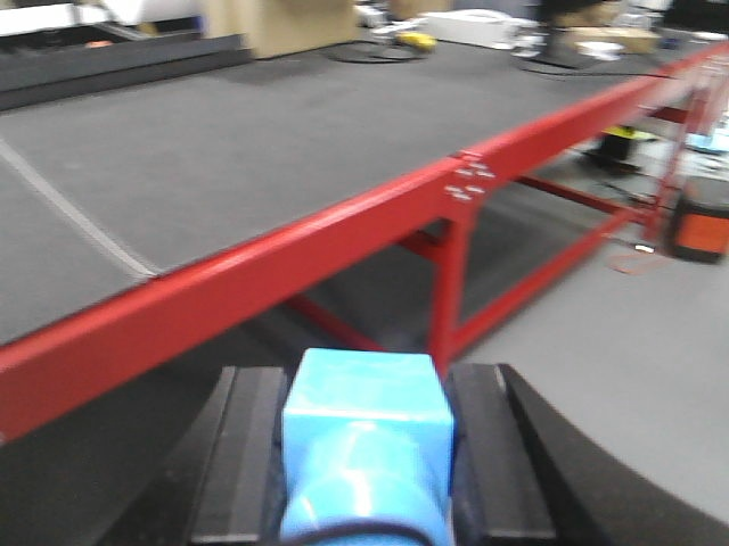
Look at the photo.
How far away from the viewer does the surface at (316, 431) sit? 10.1 cm
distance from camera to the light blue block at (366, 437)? 9.9 cm
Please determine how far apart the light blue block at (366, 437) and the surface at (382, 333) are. 241.4 cm
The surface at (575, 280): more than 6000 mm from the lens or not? No
